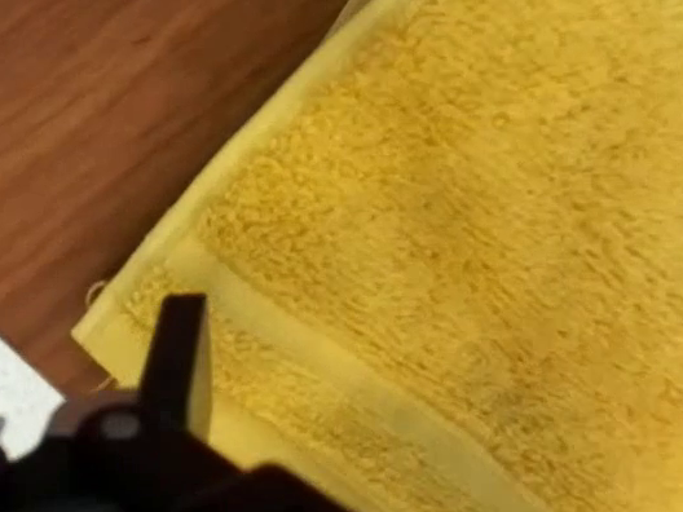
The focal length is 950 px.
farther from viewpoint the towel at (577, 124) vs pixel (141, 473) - the towel at (577, 124)
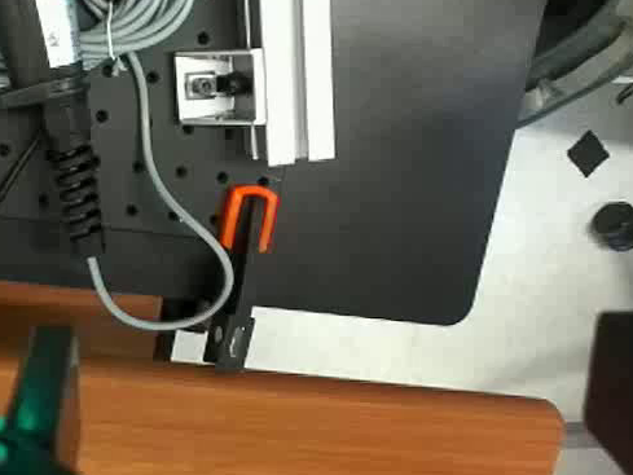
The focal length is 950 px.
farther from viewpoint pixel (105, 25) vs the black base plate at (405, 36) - the black base plate at (405, 36)
